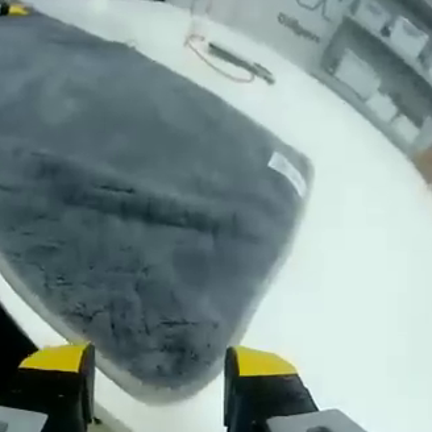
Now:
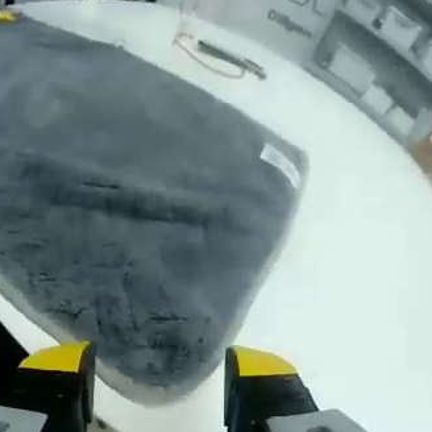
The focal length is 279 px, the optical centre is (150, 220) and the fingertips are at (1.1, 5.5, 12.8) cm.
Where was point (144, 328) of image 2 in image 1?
[155, 332]
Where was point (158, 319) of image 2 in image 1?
[169, 323]
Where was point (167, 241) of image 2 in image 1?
[180, 247]
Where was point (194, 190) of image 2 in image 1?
[205, 196]
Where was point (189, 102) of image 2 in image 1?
[201, 105]
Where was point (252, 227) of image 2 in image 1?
[259, 234]
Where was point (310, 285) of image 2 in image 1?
[311, 292]
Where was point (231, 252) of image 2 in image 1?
[238, 259]
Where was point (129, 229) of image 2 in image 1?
[144, 234]
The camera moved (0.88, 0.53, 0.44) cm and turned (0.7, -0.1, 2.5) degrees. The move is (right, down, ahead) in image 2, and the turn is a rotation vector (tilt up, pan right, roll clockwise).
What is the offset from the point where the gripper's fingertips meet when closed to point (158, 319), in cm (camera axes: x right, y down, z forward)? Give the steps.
Match in image 1: (169, 323)
Lens distortion: small
Corrected for the turn = (169, 323) rotated by (-0.7, 0.1, -2.5) degrees = (174, 326)
Disparity in x = 174 - 158 = 16 px
Pixels from centre = 174 - 150 = 24 px
Depth = (focal length * move right - pixels from centre * move ahead) / disparity = (279 * 0.88 - 24 * 0.44) / 16 = (245.52 - 10.56) / 16 = 234.96 / 16 = 14.7 cm
Right of the camera ~ 0.4 cm
Down from the camera ~ 5.4 cm
Offset = (right, down, depth) - fingertips = (0.4, 5.4, 14.7) - (1.1, 5.5, 12.8) = (-0.7, -0.1, 1.9) cm
Would the fingertips close on that exact spot? no
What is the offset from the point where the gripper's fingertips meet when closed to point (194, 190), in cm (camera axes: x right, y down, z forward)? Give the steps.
Match in image 1: (205, 196)
Lens distortion: too large to triangulate
Depth ~ 20.4 cm
Right of the camera = (x - centre x) * depth / focal length = (194 - 150) * 20.4 / 279 = 3.2 cm
Down from the camera = (y - centre y) * depth / focal length = (190 - 220) * 20.4 / 279 = -2.2 cm
Offset = (right, down, depth) - fingertips = (3.2, -2.2, 20.4) - (1.1, 5.5, 12.8) = (2.1, -7.7, 7.6) cm
Would the fingertips close on that exact spot? no
